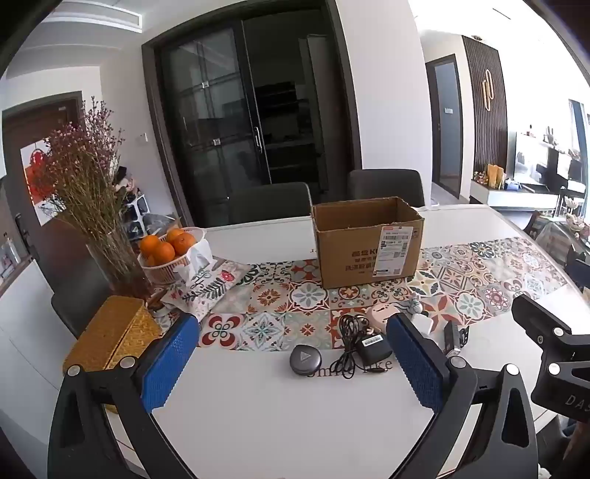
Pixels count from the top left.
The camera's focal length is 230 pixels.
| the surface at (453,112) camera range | 2.61 m |
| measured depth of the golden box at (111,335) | 0.34 m |
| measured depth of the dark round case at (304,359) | 0.34 m |
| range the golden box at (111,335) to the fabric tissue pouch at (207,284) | 0.26 m |
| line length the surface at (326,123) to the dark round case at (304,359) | 1.73 m |
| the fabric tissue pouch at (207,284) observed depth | 0.51 m |
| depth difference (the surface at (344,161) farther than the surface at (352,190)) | 0.73 m |
